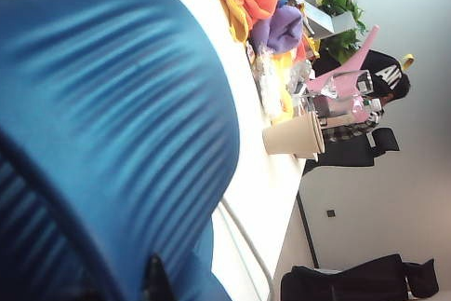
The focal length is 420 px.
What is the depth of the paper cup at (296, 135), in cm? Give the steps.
True size ≈ 10.1 cm
Endpoints: (264, 141), (320, 131)
Apparent size = √((320 - 264)² + (141 - 131)²) = 57 px
Depth = focal length · true size / apparent size = 420 · 10.1 / 57 = 74.4 cm
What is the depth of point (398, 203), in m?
3.89
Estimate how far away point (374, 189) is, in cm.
401.1
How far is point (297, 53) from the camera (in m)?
1.19
